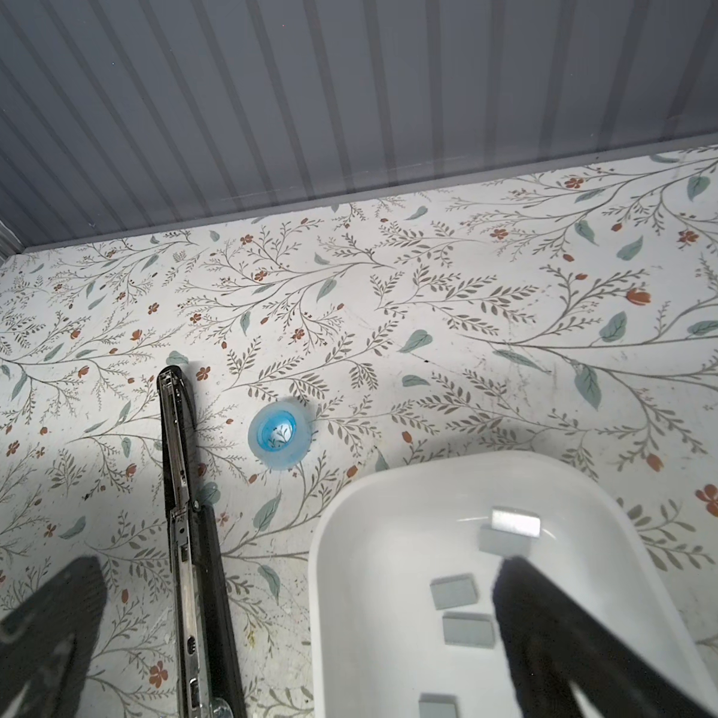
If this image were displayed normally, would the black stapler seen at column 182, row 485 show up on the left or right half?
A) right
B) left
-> B
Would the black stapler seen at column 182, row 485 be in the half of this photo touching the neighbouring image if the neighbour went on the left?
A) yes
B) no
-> A
